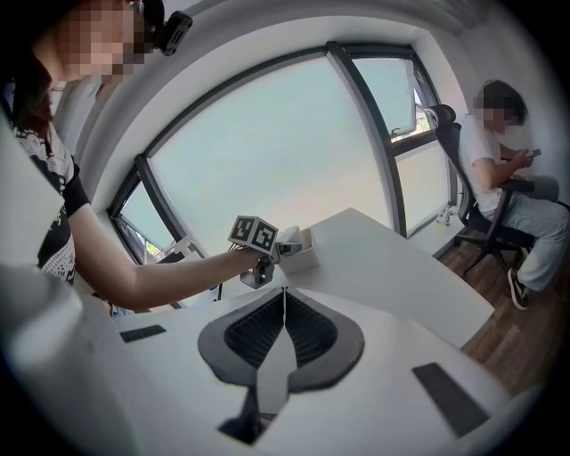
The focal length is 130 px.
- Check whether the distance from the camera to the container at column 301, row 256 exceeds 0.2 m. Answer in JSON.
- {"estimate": true}
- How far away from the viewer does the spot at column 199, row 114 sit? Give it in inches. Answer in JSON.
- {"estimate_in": 26.8}
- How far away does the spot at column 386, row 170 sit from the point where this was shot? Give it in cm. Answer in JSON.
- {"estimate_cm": 77.5}
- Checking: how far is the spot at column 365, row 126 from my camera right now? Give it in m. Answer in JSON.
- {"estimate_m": 0.719}
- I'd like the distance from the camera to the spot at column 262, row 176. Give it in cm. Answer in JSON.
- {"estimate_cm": 85.5}
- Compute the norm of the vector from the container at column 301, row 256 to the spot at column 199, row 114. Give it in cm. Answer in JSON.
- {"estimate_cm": 112.5}
